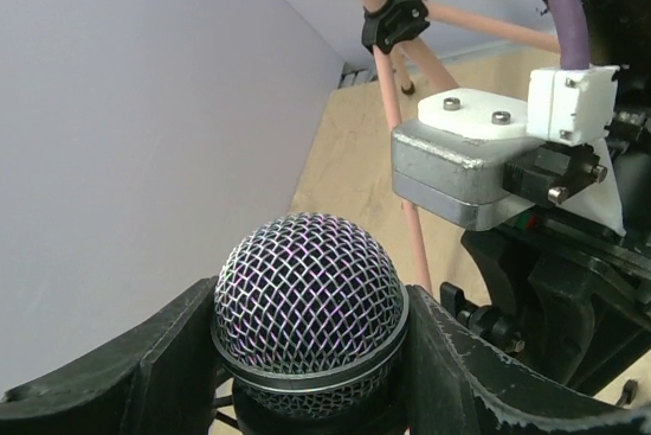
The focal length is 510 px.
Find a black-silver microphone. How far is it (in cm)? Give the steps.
Location: (310, 293)
Edges: (221, 354), (401, 350)
Size in the image = sqrt((401 - 221)^2 + (354 - 350)^2) = 180 px
True size: about 4.4 cm
Distance = focal length * true size / size in the image = 510 * 4.4 / 180 = 12.5 cm
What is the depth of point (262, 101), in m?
0.781
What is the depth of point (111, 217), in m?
0.622
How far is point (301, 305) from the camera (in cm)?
11.9
